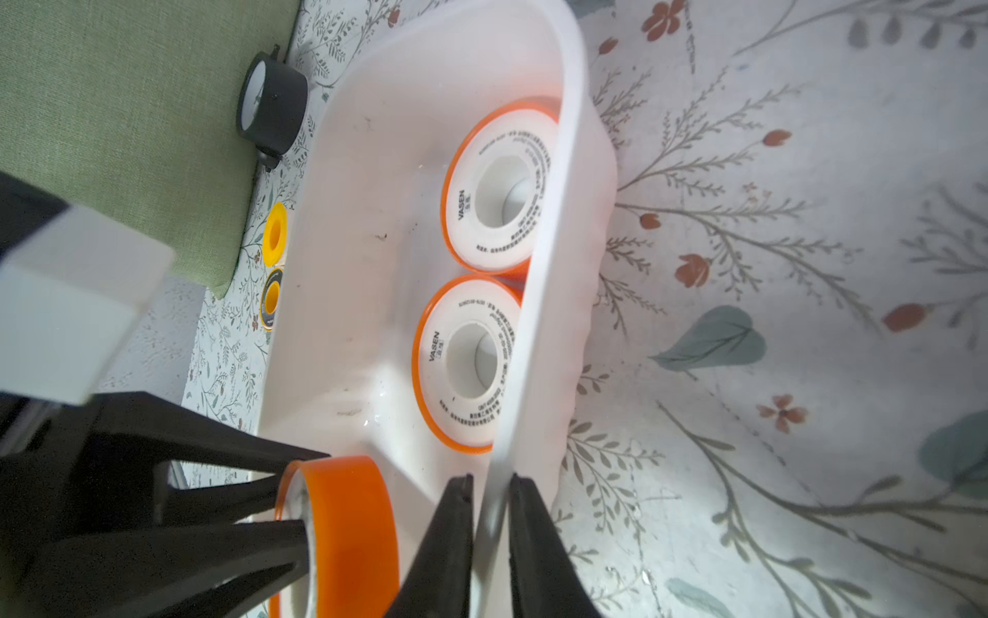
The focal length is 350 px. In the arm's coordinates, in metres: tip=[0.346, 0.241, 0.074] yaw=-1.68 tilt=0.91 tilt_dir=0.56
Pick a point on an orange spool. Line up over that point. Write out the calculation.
Orange spool: at (355, 544)
Spot straight below the gripper: (491, 499)
Error right in the image ≈ -0.051 m
Error up in the image ≈ -0.021 m
Image right, in the arm's axes = (cos(yaw), sin(yaw)) = (cos(-1.68), sin(-1.68)) = (-0.109, -0.994)
Image up, in the arm's axes = (-sin(yaw), cos(yaw)) = (0.994, -0.109)
Move = error right · image right + error up · image up = -0.051 · (-0.109, -0.994) + (-0.021) · (0.994, -0.109) = (-0.015, 0.053) m
Target = tip + move = (0.346, 0.241) + (-0.015, 0.053) = (0.331, 0.294) m
Distance to move = √((-0.015)² + 0.053²) = 0.055 m
Lined up already (within 0.02 m)? 0.055 ≥ 0.02, so no
